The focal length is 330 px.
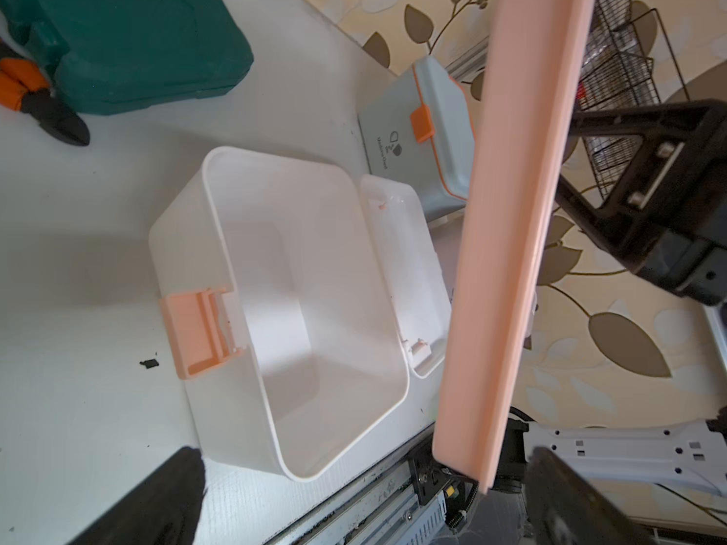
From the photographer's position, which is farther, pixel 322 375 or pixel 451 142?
pixel 451 142

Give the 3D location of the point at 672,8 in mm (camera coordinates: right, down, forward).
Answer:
(560, -447, 593)

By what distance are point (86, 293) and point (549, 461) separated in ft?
1.011

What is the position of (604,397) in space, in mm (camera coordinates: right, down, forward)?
(492, 239, 659)

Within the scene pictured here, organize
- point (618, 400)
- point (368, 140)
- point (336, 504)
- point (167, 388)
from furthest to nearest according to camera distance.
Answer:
point (618, 400) → point (368, 140) → point (336, 504) → point (167, 388)

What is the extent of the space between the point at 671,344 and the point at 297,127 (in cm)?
74.4

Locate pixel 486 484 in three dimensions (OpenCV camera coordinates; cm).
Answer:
(5.7, 9.2, 14.9)

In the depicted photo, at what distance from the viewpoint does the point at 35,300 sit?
0.228 metres

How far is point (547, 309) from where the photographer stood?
726 mm

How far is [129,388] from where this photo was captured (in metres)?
0.254

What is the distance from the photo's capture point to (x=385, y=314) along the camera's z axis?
0.322 metres

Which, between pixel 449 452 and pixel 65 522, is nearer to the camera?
pixel 449 452

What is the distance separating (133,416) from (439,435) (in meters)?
0.234

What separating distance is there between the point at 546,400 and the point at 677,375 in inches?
9.18

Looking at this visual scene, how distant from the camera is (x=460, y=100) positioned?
1.901ft

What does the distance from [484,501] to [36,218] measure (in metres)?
0.721

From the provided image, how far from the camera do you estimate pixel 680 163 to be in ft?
0.476

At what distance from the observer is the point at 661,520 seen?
599 mm

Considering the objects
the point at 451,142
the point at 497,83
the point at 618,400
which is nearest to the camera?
the point at 497,83

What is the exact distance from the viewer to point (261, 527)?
0.978ft

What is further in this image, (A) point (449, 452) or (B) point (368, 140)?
(B) point (368, 140)

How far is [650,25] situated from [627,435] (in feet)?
2.228

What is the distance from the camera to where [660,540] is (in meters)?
0.582
